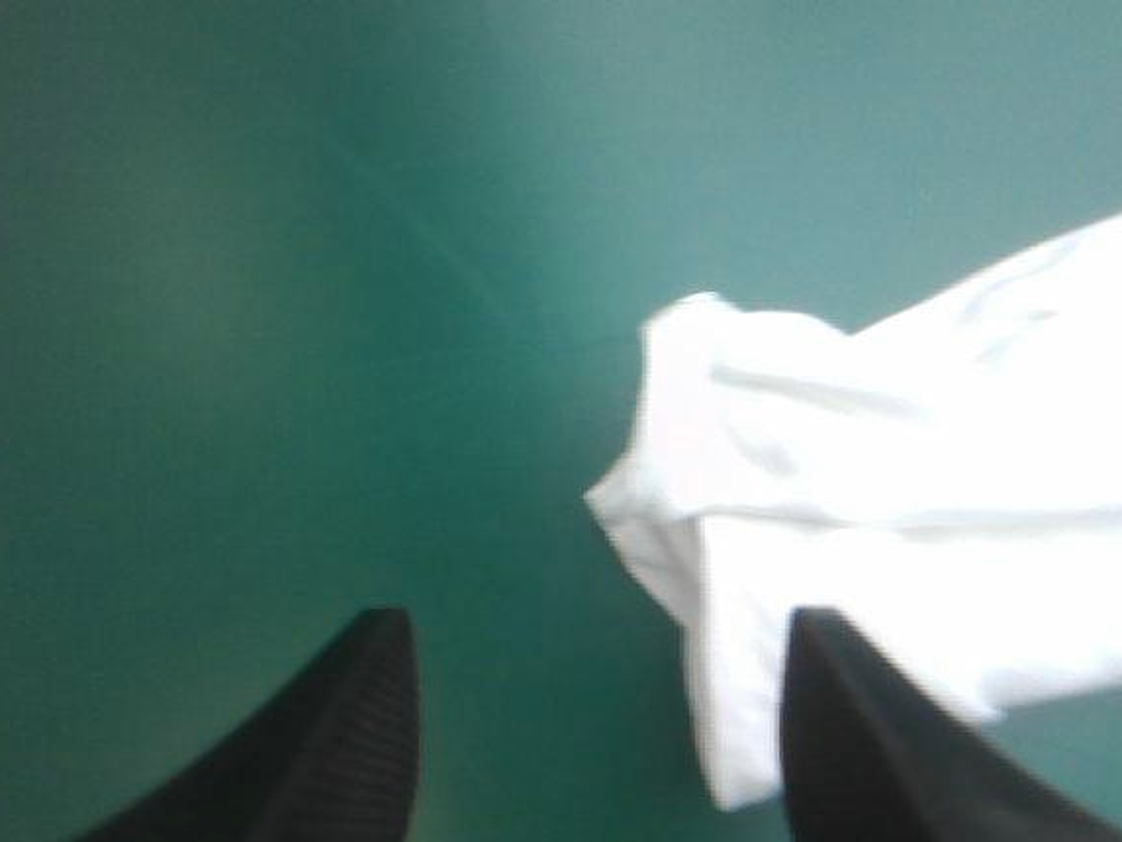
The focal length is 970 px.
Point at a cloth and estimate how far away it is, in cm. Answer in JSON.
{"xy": [989, 474], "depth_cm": 25.3}
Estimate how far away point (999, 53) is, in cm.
28.2
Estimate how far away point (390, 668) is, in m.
0.104
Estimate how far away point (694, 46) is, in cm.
29.6
